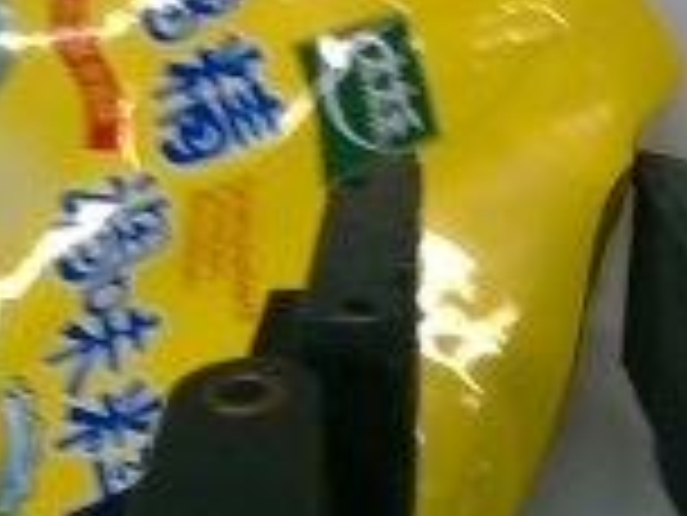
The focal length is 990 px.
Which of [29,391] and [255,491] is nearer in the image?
[255,491]

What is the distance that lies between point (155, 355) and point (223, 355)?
0.037 ft

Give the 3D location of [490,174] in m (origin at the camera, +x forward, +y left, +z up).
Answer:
(0.120, -0.018, 0.010)

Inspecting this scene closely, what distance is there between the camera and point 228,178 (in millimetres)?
158

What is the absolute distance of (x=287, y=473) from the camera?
63 millimetres

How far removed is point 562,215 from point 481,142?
0.021 m

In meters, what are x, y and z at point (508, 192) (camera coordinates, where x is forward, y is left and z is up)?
(0.117, -0.020, 0.008)

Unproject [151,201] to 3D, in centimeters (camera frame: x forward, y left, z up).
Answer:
(16.1, 3.0, 0.9)

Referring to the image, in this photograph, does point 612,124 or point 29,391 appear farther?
point 29,391

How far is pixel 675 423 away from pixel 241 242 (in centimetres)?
8.2

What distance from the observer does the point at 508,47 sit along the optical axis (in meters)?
0.148

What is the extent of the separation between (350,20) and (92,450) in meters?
0.077

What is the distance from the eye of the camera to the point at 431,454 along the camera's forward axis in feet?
0.356

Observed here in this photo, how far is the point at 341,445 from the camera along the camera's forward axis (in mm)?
76

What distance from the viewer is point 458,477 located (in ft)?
0.376

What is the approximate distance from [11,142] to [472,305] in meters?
0.093

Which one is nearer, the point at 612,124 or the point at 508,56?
the point at 612,124

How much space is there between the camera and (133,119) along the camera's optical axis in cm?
16.9

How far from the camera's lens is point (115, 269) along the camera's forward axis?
0.157m

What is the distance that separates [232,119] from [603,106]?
0.064 metres

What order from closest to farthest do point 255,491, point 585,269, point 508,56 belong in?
point 255,491 → point 585,269 → point 508,56

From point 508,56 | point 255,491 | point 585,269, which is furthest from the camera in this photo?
point 508,56

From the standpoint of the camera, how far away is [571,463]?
5.12 inches
